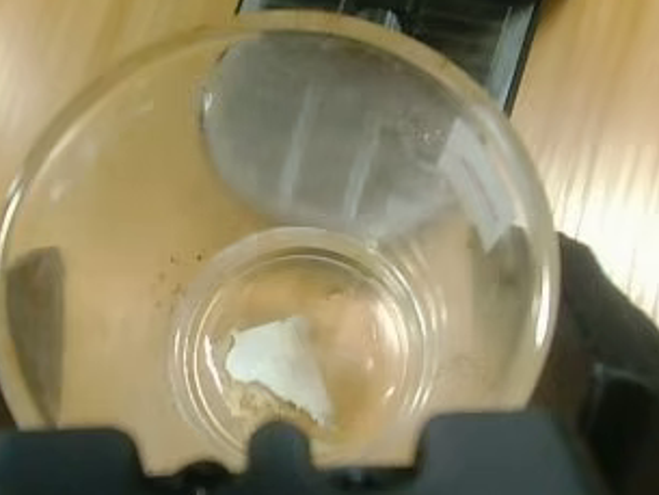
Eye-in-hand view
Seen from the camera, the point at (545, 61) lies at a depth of 21 centimeters.
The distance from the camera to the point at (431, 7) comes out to 19 centimeters.
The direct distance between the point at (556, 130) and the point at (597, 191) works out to 2 centimeters.
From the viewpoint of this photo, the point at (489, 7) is 19 centimeters away.
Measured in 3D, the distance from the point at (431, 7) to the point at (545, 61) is 4 centimeters.
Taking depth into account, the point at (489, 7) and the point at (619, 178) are 6 centimeters apart.
